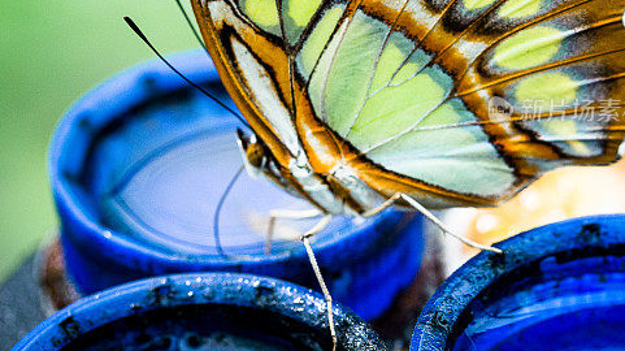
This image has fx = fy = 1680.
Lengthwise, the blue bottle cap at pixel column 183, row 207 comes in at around 3.7cm.
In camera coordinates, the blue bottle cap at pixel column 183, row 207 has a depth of 16.3cm.
